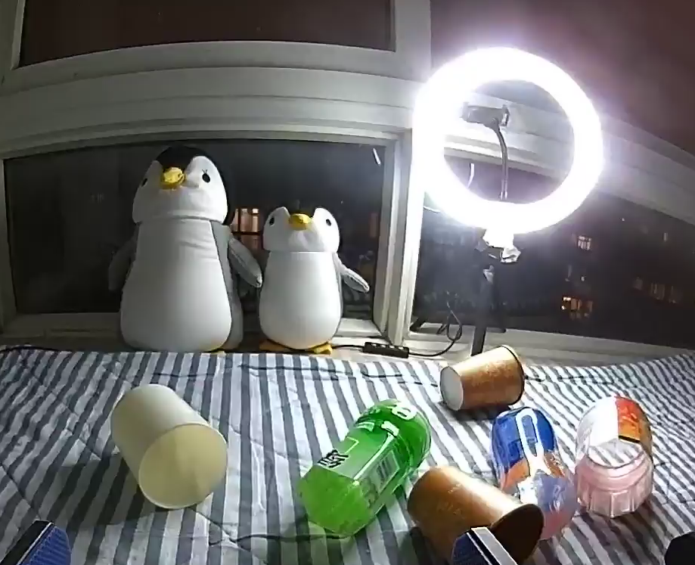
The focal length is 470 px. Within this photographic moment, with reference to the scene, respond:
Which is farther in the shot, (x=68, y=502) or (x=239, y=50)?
(x=239, y=50)

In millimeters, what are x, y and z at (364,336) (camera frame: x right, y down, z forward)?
(28, 90, 772)

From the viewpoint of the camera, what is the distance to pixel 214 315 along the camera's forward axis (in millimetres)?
621

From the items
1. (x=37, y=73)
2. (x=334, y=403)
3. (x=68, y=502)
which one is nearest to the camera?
(x=68, y=502)

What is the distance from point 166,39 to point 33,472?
2.095 ft

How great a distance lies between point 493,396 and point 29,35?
894mm

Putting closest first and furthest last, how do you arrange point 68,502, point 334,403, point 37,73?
point 68,502
point 334,403
point 37,73

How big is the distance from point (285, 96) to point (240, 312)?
332 mm

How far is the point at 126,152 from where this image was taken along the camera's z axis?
26.98 inches

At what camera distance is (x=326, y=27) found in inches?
26.05

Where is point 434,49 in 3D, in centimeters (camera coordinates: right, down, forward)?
(15.7, -39.1, 69.9)

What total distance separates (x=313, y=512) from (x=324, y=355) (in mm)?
387

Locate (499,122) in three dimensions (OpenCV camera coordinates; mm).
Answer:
(237, -252, 662)

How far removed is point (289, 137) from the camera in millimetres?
707

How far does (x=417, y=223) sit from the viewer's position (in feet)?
2.43

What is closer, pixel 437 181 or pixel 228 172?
pixel 437 181

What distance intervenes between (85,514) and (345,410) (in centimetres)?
30.0

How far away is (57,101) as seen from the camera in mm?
588

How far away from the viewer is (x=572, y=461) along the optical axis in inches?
17.46

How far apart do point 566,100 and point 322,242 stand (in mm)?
406

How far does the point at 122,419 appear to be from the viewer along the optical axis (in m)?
0.34

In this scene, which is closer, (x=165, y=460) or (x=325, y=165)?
(x=165, y=460)

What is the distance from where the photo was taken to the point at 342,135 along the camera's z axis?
70.8 cm
